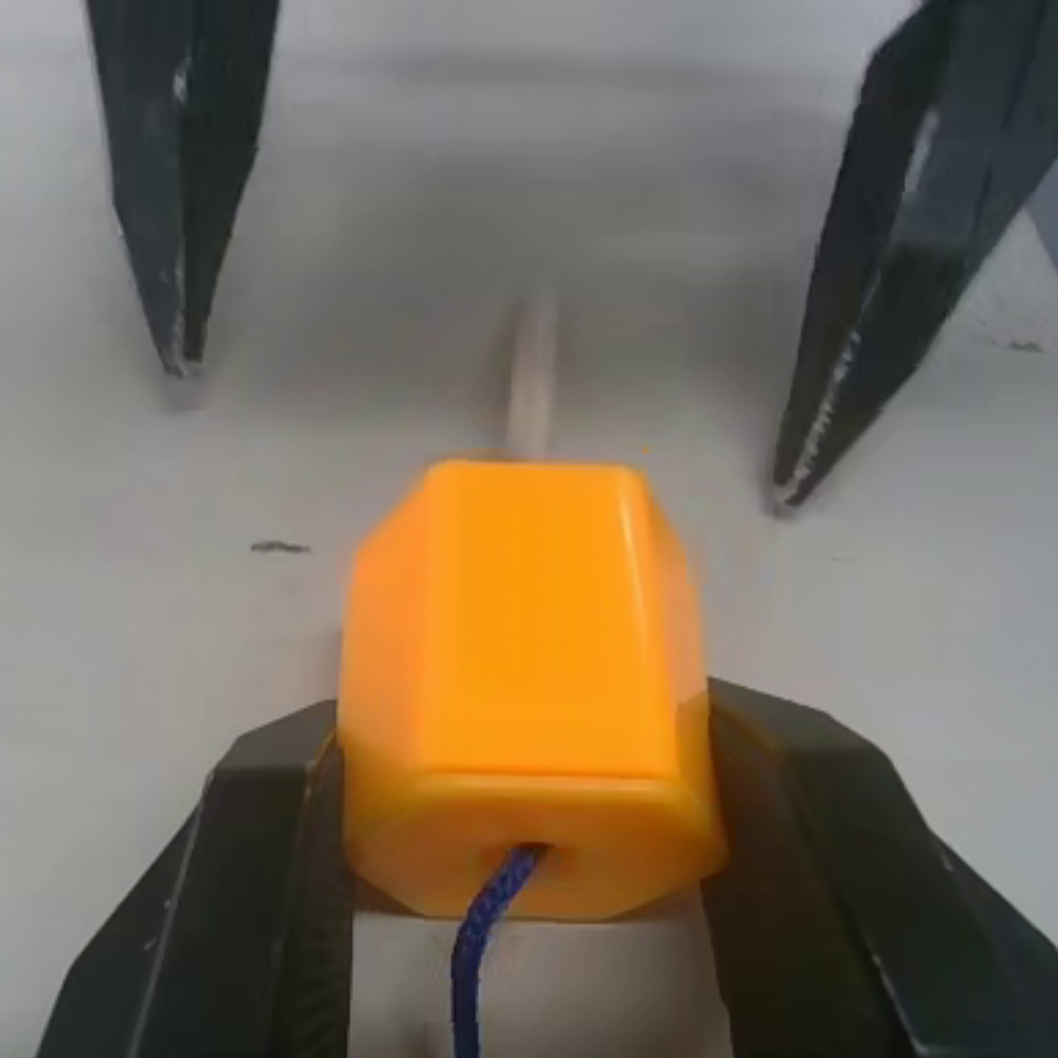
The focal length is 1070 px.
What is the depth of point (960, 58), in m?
0.092
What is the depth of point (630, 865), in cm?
8.3
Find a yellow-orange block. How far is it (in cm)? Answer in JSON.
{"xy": [523, 695], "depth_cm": 7.9}
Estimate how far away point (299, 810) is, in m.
0.072
